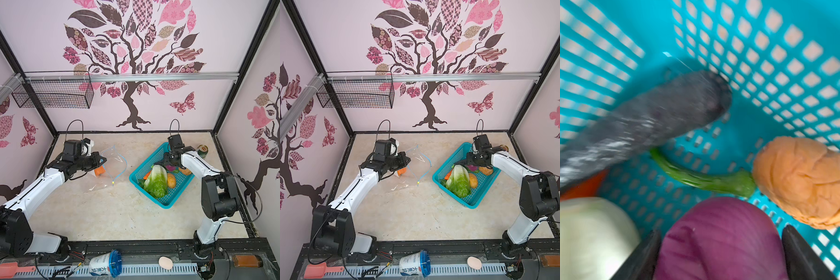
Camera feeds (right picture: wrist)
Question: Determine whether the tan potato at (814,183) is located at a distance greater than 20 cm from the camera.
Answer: No

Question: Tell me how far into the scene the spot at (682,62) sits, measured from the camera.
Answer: 16.0 cm

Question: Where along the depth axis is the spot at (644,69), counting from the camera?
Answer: 16.3 cm

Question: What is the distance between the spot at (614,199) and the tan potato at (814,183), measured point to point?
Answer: 16.0 cm

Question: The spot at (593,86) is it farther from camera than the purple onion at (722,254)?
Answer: Yes

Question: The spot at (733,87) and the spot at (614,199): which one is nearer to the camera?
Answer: The spot at (733,87)

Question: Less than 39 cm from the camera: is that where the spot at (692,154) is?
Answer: Yes

